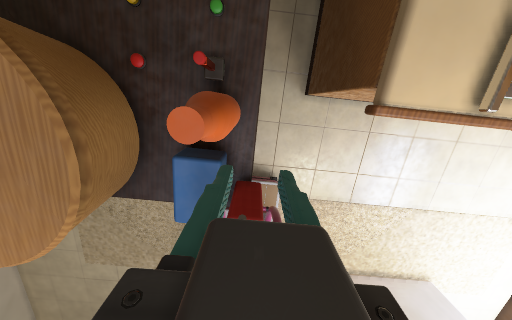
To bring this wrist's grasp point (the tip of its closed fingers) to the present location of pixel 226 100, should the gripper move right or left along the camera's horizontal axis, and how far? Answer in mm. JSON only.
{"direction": "left", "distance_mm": 63}

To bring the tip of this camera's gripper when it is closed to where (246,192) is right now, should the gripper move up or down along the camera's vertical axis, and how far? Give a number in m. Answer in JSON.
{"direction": "down", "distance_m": 0.084}

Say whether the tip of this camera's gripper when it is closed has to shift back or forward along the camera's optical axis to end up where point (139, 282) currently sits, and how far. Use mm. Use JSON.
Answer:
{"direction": "back", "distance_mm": 116}

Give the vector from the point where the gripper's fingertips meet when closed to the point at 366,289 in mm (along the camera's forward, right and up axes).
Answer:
(-111, 34, -25)

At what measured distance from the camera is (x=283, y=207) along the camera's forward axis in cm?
13.4

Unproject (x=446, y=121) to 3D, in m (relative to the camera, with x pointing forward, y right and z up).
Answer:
(0.530, 0.540, 0.109)

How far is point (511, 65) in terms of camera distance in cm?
45.4

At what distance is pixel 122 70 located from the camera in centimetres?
54.7

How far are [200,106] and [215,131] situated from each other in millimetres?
63

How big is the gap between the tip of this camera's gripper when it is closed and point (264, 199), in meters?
1.315

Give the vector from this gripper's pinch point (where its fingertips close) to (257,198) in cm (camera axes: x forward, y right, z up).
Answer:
(37.0, 0.5, -9.6)

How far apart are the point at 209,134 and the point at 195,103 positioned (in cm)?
5.9

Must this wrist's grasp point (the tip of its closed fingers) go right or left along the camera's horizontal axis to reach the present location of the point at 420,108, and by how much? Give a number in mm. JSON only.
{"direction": "right", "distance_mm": 466}

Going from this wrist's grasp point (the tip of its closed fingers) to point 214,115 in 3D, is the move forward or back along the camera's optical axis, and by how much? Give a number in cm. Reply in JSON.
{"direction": "forward", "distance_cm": 16.9}

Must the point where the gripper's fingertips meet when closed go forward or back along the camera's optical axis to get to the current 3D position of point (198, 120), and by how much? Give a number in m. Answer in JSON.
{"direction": "forward", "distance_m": 0.107}

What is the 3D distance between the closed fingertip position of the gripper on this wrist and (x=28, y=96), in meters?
0.410

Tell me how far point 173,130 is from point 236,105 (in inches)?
10.45

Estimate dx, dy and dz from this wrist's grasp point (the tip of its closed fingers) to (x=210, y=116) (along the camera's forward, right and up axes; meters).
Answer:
(0.150, -0.077, 0.088)

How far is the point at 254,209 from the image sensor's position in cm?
48.3

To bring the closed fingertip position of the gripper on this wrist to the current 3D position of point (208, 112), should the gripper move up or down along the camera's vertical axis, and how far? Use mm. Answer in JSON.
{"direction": "up", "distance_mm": 95}
